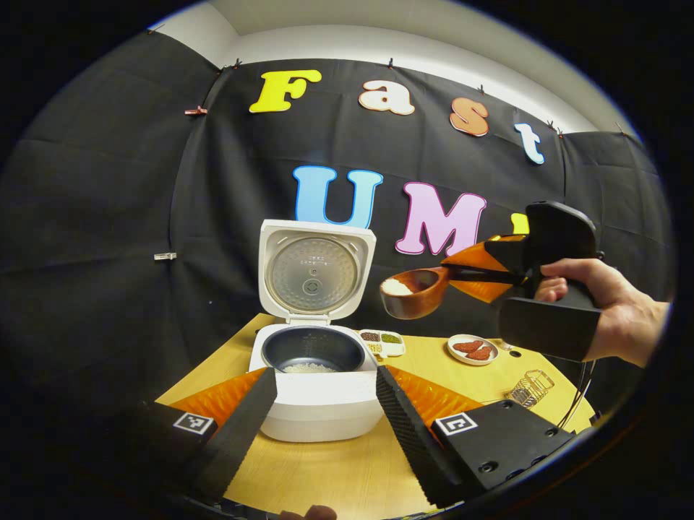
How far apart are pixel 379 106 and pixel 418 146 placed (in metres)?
0.25

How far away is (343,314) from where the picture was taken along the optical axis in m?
0.54

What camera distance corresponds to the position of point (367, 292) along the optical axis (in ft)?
2.88

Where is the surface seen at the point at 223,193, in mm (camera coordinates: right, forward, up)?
(-471, 766, 296)

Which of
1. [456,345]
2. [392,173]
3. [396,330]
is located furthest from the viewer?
[396,330]

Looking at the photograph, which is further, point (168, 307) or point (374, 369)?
point (168, 307)

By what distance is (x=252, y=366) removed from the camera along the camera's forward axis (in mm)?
325

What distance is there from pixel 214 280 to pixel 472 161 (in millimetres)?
1203

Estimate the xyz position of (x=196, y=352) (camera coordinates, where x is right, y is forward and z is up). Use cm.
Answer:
(-68.3, 82.4, -48.9)

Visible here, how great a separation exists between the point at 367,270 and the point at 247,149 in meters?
0.71

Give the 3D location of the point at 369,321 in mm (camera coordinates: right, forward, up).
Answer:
(95, 897, -277)

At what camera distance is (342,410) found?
0.843ft

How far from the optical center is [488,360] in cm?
59.3

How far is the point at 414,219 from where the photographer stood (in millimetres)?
834

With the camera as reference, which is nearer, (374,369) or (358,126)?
(374,369)

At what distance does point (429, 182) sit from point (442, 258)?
334mm

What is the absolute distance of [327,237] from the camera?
46.0cm

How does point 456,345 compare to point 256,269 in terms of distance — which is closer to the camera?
point 456,345

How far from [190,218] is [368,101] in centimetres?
91.3

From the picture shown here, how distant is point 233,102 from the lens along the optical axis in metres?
0.69

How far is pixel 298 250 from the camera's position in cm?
45.8

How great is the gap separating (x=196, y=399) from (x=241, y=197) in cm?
85.0

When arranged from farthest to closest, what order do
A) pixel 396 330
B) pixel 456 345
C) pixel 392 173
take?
pixel 396 330, pixel 392 173, pixel 456 345
